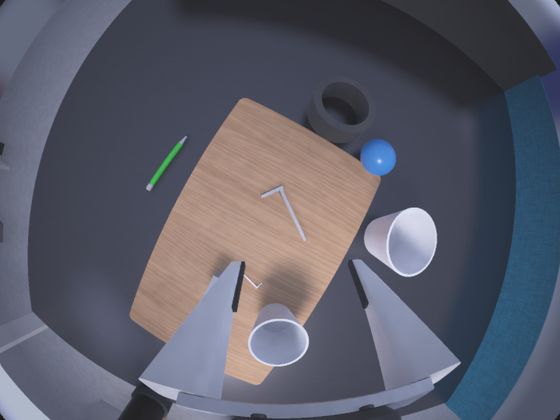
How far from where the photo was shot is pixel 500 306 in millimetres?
343

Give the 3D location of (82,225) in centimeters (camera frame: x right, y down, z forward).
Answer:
(-37.1, 2.9, 28.4)

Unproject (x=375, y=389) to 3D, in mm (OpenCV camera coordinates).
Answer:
(207, 389, 320)

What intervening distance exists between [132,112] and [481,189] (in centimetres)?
76.9

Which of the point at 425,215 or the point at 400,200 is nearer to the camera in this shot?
the point at 425,215

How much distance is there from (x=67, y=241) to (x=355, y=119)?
60.1 cm

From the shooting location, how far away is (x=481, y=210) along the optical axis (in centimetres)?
35.4

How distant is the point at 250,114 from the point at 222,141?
0.204 ft

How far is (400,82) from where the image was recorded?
34.4 cm

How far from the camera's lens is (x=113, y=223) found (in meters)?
0.29

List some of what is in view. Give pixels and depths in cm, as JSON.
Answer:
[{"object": "cup", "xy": [278, 337], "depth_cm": 29.1}, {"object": "pen", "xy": [166, 163], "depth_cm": 29.5}, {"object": "ball", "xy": [378, 157], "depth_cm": 27.6}, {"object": "hex key", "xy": [288, 207], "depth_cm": 30.9}]

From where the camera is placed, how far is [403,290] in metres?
0.33

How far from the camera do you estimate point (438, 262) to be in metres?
0.34

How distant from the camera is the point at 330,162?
12.74 inches

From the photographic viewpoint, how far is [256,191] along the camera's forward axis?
0.31m

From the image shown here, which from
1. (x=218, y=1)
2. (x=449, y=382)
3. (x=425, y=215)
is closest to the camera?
(x=425, y=215)

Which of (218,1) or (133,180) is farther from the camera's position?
(218,1)

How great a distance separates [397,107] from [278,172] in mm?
271
